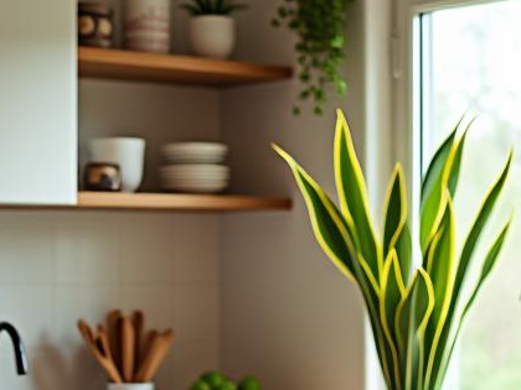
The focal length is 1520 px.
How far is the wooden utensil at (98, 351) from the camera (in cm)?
433.6
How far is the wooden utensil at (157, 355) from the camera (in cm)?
438.3
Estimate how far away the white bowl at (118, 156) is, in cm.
422.7
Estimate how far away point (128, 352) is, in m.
4.37
